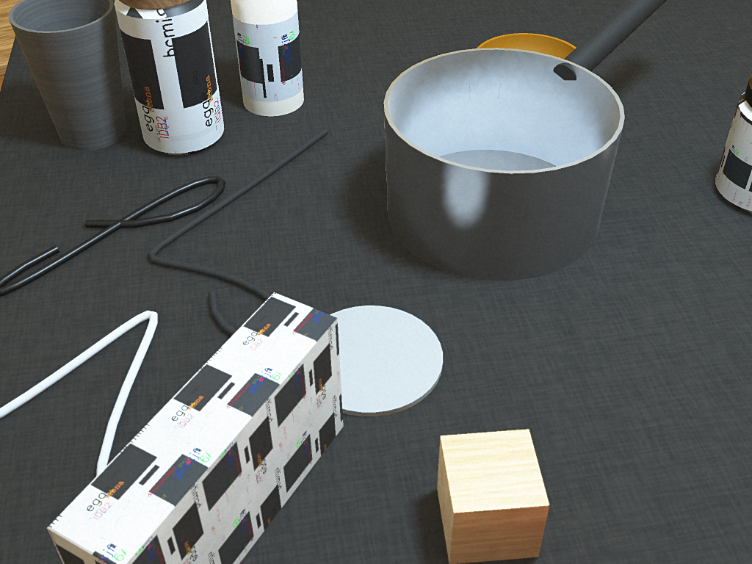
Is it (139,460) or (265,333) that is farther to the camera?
(265,333)

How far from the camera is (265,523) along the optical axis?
0.486 metres

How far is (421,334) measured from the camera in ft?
1.949

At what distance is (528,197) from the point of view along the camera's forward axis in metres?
0.587

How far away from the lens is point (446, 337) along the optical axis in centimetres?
59.8

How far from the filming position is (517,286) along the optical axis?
63.5 cm

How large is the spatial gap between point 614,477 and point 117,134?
1.663 ft

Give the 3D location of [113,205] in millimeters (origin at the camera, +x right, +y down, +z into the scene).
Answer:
(-209, -61, 710)

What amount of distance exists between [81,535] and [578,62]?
1.628 ft

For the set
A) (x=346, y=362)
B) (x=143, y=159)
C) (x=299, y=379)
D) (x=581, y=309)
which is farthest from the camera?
(x=143, y=159)

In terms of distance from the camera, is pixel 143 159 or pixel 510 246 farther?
pixel 143 159

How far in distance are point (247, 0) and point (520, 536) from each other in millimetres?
492

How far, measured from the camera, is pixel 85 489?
15.70 inches

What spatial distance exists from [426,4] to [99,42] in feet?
1.307

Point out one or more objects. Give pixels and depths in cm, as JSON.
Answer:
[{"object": "cube", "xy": [490, 496], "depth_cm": 44.8}]

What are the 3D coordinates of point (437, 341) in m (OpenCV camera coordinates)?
(0.040, 0.039, 0.590)

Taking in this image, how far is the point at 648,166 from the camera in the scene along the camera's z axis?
29.25 inches

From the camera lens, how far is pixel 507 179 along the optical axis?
577mm
